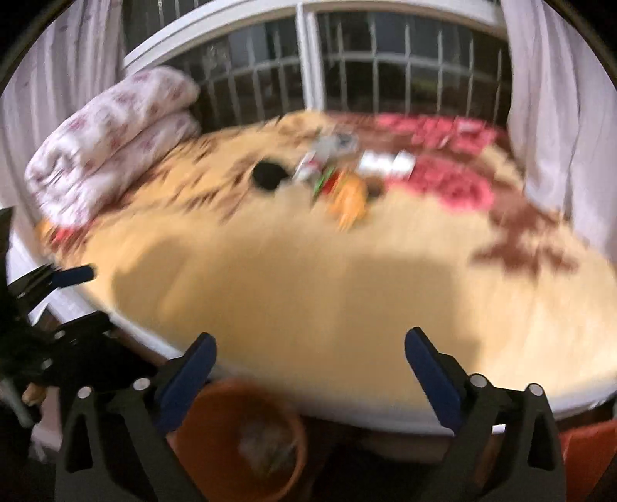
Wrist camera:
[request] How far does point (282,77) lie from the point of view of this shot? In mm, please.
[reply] It's 649 millimeters away.
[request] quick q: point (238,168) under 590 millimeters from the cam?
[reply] yes
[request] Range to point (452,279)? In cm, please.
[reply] I'd estimate 18.3 centimeters.
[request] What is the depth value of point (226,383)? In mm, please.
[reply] It's 367 millimeters away.
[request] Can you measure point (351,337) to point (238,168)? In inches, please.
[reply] Roughly 15.6 inches in a straight line.
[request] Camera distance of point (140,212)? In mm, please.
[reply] It's roughly 352 millimeters from the lens.
